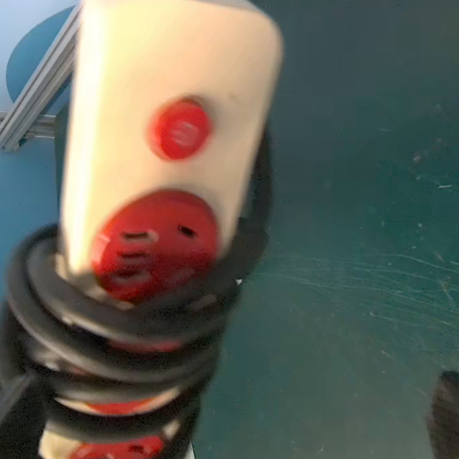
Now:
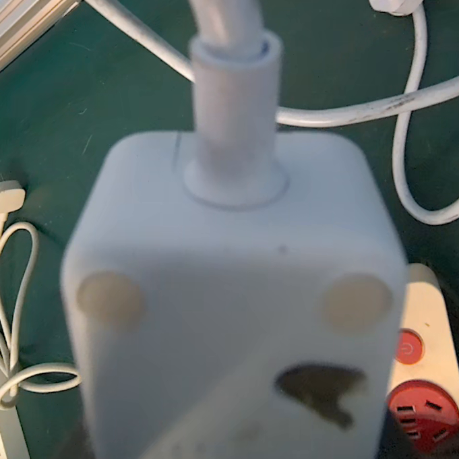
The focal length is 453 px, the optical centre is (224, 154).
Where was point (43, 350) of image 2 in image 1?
hidden
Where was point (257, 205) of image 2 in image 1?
moved
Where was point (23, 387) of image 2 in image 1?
hidden
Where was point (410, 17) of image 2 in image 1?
out of view
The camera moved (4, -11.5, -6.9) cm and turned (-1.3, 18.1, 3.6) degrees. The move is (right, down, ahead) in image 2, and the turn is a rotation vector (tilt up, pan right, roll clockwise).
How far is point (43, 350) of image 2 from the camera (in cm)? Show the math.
Match in image 1: hidden, so can't triangulate
Depth by eye ≈ 51.1 cm
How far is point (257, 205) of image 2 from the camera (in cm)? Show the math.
Match in image 1: it moved, so can't triangulate
Depth by eye ≈ 6.1 cm
